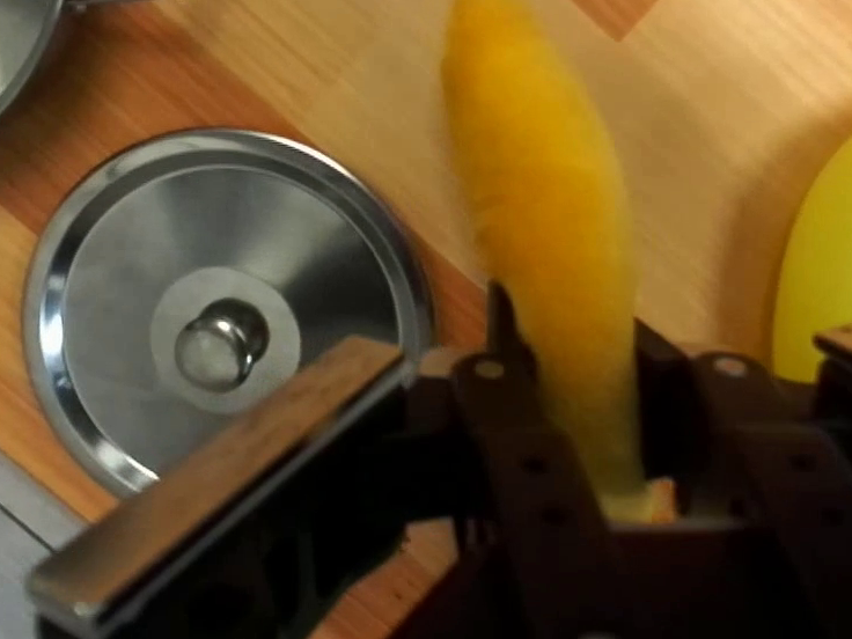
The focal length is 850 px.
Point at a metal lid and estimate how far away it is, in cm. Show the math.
Pixel: (222, 254)
Edge pixels: (29, 369), (379, 201)
Size in the image = √((379 − 29)² + (369 − 201)²) = 388 px
Physical size ≈ 9.3 cm
Distance from the camera = focal length × physical size ÷ size in the image = 850 × 9.3 ÷ 388 = 20.4 cm
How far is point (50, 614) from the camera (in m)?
0.080
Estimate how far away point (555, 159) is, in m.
0.155
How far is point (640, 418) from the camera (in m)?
0.143
